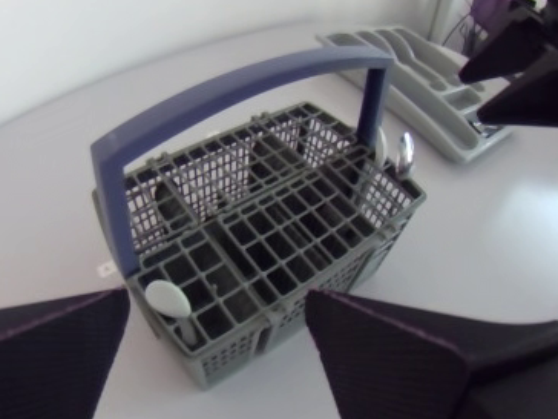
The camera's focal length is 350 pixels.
> Could you estimate how far pixel (451, 362) is from the camera? A rough figure will do.
48mm.
> Please determine how far apart pixel (97, 284) and pixel (482, 71) are. A rough figure will do.
411mm.
> What depth would a depth sensor at the camera report for pixel (97, 284)? A rough figure will do.
305mm.
> Of pixel (117, 343) and pixel (482, 71), which has the smaller depth?
Pixel (117, 343).
